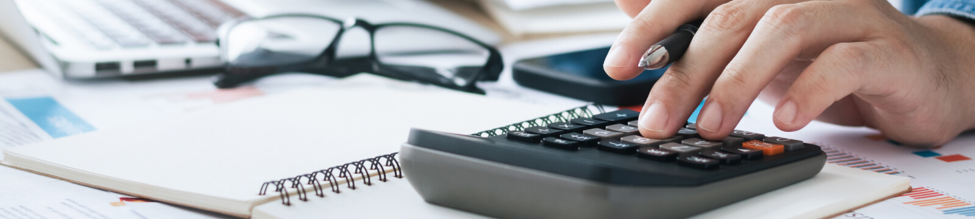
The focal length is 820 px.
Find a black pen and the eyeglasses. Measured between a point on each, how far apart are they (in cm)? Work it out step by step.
Black pen: at (670, 47), depth ≈ 24.5 cm
Eyeglasses: at (379, 58), depth ≈ 43.8 cm
Gap across the image ≈ 11.2 cm
Depth gap = 43.8 − 24.5 = 19.3 cm
Straight-line distance = √(gap across the image² + depth gap²) = √(11.2² + 19.3²) = 22.3 cm
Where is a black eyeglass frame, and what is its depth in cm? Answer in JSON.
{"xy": [373, 61], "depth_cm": 42.7}
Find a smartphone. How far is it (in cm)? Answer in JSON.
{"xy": [584, 78], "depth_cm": 36.5}
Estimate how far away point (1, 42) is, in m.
0.46
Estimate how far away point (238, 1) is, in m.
0.55
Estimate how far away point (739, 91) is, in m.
0.23
